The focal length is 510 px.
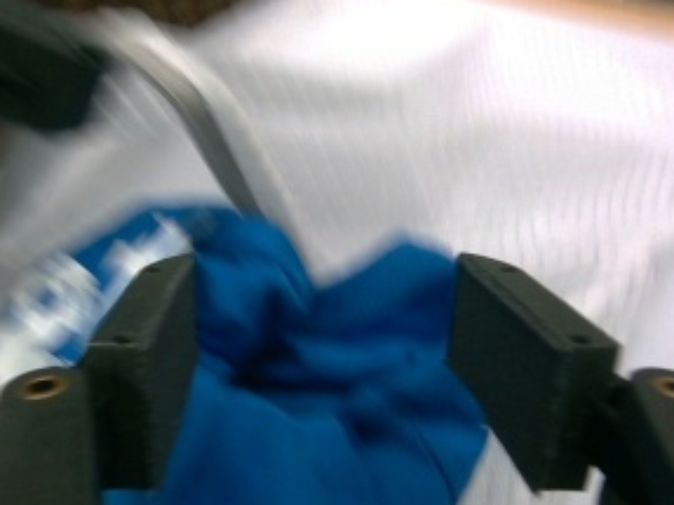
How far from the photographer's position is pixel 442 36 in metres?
0.341

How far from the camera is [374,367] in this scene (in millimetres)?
136

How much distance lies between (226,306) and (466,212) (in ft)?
0.496

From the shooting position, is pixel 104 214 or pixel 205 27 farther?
pixel 205 27

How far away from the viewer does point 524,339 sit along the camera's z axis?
0.263 ft

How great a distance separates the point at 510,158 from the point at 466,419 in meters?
0.164

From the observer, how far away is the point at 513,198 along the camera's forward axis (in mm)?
242

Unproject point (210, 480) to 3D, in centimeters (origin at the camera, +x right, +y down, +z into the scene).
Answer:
(-2.2, 4.0, 8.6)

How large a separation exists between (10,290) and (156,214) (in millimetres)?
98

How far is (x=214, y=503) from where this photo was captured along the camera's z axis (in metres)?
0.086

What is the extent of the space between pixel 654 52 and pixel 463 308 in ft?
1.054

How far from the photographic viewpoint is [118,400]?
0.217 ft

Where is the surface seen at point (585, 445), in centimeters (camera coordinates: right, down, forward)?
(3.5, 2.7, 7.6)

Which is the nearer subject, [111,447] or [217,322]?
[111,447]

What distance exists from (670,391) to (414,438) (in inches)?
2.49

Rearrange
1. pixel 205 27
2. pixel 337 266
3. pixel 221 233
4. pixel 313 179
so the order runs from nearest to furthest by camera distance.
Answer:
pixel 221 233 < pixel 337 266 < pixel 313 179 < pixel 205 27

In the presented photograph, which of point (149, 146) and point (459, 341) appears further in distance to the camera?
point (149, 146)

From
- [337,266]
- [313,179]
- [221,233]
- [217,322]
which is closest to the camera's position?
[217,322]

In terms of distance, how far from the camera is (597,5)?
0.385 m

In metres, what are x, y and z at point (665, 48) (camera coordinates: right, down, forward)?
(0.203, -0.127, 0.340)

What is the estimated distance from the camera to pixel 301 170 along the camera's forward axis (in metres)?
0.248

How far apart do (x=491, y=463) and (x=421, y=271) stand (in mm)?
71

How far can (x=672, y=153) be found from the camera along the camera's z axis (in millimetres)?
269
